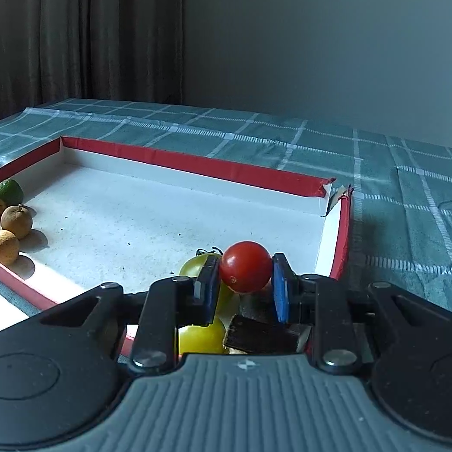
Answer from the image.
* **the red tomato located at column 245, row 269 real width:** 0.022 m
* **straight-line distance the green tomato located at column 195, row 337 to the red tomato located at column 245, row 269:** 0.042 m
